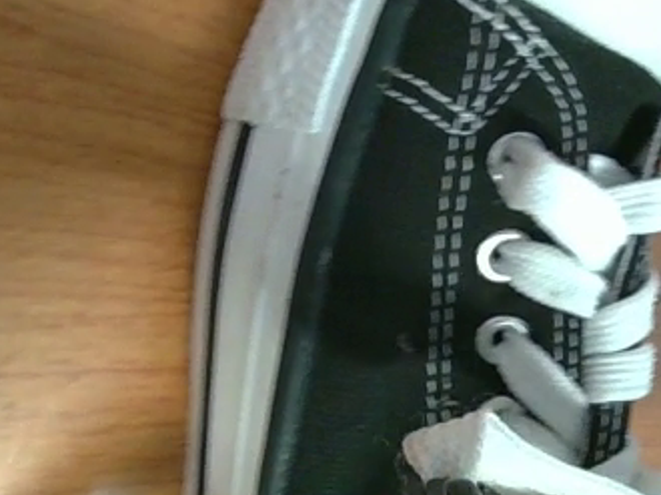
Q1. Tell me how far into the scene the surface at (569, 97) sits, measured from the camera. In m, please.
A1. Approximately 0.127 m.

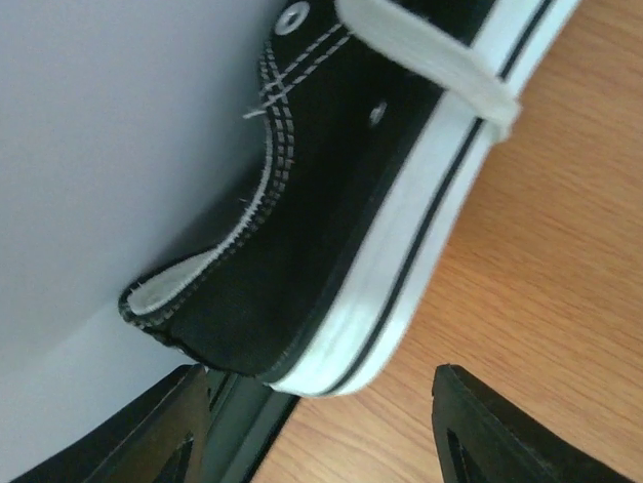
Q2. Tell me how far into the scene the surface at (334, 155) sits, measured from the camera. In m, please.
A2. Approximately 0.104 m.

